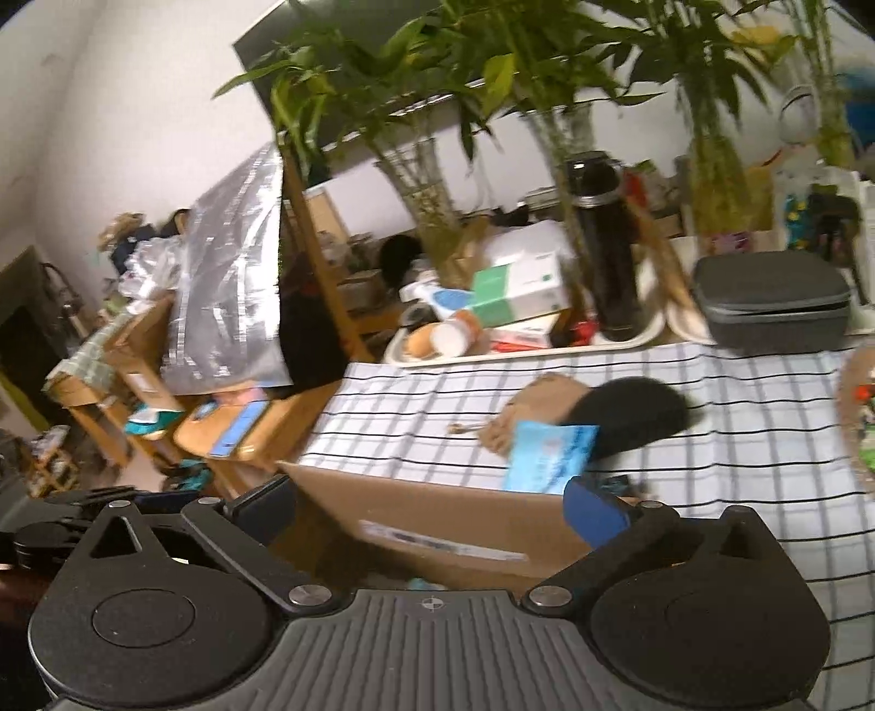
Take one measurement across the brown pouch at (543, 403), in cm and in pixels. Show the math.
Actual size: about 12.7 cm
Edges: (484, 446), (576, 380)
Apparent size = sqrt((576 - 484)^2 + (446 - 380)^2) = 113 px
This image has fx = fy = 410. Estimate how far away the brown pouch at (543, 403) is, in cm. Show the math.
Distance from the camera = focal length * actual size / apparent size = 410 * 12.7 / 113 = 46.1 cm
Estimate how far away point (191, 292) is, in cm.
85.9
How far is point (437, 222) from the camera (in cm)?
65.1
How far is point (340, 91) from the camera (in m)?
0.507
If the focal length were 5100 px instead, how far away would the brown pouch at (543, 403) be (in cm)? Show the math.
Distance from the camera = focal length * actual size / apparent size = 5100 * 12.7 / 113 = 573.2 cm
